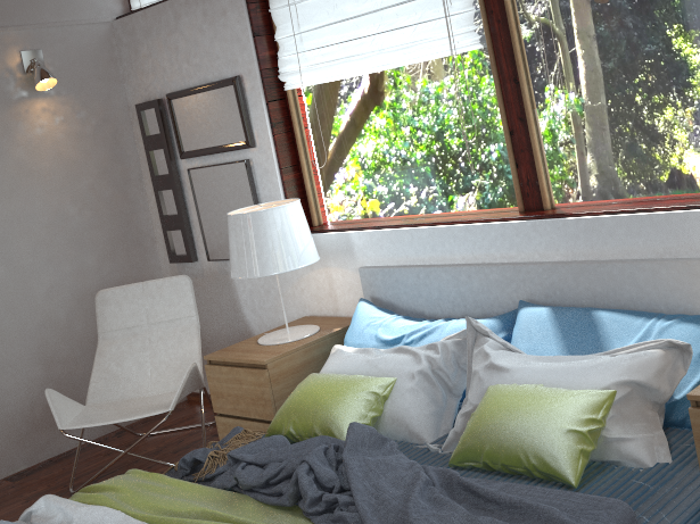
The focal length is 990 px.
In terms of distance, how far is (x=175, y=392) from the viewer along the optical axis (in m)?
4.87

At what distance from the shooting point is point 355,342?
164 inches

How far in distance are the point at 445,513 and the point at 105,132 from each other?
141 inches

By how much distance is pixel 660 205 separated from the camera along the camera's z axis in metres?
3.43

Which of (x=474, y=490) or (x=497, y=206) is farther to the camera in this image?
(x=497, y=206)

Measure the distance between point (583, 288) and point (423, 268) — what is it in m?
0.77

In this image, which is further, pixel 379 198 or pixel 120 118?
pixel 120 118

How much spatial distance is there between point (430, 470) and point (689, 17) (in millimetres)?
1717

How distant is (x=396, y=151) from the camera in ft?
14.4

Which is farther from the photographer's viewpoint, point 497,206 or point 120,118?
point 120,118

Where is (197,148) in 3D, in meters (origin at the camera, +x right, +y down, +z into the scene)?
(-0.79, -0.59, 5.15)

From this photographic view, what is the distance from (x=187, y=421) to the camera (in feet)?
17.8

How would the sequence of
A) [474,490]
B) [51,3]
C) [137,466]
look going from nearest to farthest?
[474,490], [137,466], [51,3]

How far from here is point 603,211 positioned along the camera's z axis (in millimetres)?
3566

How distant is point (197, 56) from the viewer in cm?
501

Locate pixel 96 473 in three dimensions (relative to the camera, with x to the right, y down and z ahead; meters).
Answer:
(-1.19, 0.98, 4.87)

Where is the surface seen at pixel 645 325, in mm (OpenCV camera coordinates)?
(982, 207, 3332)

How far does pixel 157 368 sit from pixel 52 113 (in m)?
1.48

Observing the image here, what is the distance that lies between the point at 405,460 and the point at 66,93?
3.24 metres

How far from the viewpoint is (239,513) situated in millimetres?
3026

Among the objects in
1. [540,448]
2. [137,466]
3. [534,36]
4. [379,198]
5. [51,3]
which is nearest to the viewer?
[540,448]

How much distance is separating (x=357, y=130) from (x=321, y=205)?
0.48 m

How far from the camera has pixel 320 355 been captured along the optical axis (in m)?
4.35
